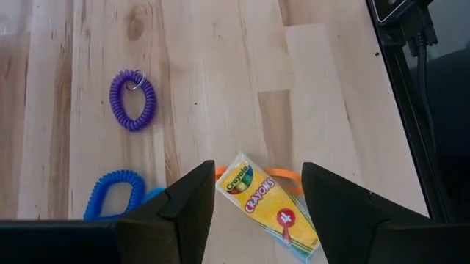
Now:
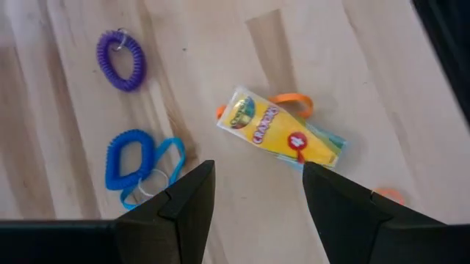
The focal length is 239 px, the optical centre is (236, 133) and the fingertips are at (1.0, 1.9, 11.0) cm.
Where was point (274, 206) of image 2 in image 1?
out of view
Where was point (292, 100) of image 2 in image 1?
[288, 178]
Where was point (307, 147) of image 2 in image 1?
[294, 225]
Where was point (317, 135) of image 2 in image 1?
[305, 216]
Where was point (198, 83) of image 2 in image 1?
[202, 139]
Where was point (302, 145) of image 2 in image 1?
[290, 223]
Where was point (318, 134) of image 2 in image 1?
[306, 215]
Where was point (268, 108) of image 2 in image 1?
[265, 180]
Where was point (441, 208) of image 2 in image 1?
out of view
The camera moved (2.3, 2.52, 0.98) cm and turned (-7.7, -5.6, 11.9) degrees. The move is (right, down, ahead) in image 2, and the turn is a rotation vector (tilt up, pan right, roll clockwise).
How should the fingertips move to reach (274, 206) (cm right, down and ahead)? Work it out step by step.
In image 1: out of view, so can't triangulate
Depth ≈ 19.8 cm
Right of the camera = (x − centre x) × depth ÷ focal length = (274 − 236) × 19.8 ÷ 239 = 3.1 cm
Down from the camera = (y − centre y) × depth ÷ focal length = (206 − 133) × 19.8 ÷ 239 = 6.0 cm
From the fingertips = (right, down, depth) − fingertips = (3.1, 6.0, 19.8) − (1.0, 1.9, 11.0) = (2.1, 4.1, 8.8) cm
Between the fingers? no
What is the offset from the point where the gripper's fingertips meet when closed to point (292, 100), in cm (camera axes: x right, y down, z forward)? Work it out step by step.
In image 1: (288, 178)
Lens distortion: small
Corrected for the turn = (288, 178) rotated by (7.7, 5.6, -11.9) degrees = (317, 132)
Disparity in y = 132 − 100 = 32 px
Pixels from centre = 132 − 133 = -1 px
Depth = (focal length × move down − pixels from centre × move ahead) ÷ disparity = (239 × 2.52 − (-1) × 0.98) ÷ 32 = (602.28 − (-0.98)) ÷ 32 = 603.26 ÷ 32 = 18.9 cm
Right of the camera = (x − centre x) × depth ÷ focal length = (292 − 236) × 18.9 ÷ 239 = 4.4 cm
Down from the camera = (y − centre y) × depth ÷ focal length = (100 − 133) × 18.9 ÷ 239 = -2.6 cm
From the fingertips = (right, down, depth) − fingertips = (4.4, -2.6, 18.9) − (1.0, 1.9, 11.0) = (3.4, -4.5, 7.9) cm
Between the fingers? no
